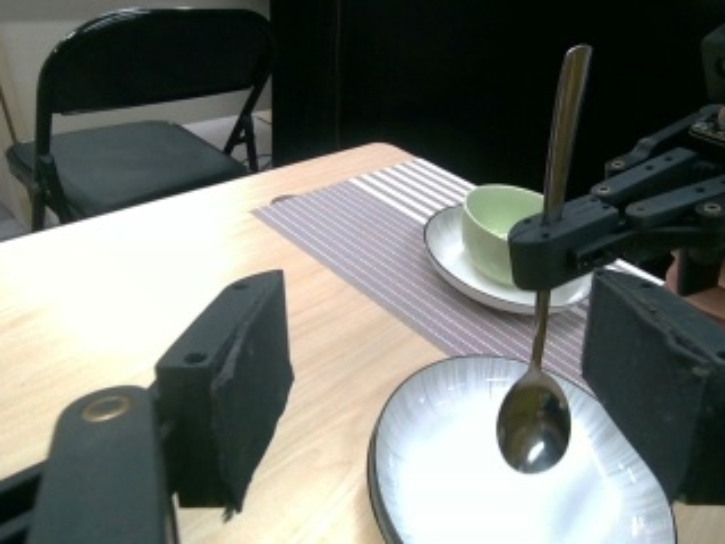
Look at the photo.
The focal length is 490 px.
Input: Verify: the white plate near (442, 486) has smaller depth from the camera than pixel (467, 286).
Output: Yes
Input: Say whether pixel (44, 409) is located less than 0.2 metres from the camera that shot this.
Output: No
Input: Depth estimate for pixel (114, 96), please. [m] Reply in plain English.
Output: The z-distance from the camera to pixel (114, 96) is 0.843 metres.
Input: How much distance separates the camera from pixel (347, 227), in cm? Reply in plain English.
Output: The depth of pixel (347, 227) is 54.8 centimetres.
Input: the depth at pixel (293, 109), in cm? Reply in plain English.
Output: Measured from the camera, pixel (293, 109) is 162.5 centimetres away.
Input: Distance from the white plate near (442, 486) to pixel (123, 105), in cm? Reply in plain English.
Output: The actual distance between pixel (123, 105) and the white plate near (442, 486) is close to 84.8 centimetres.
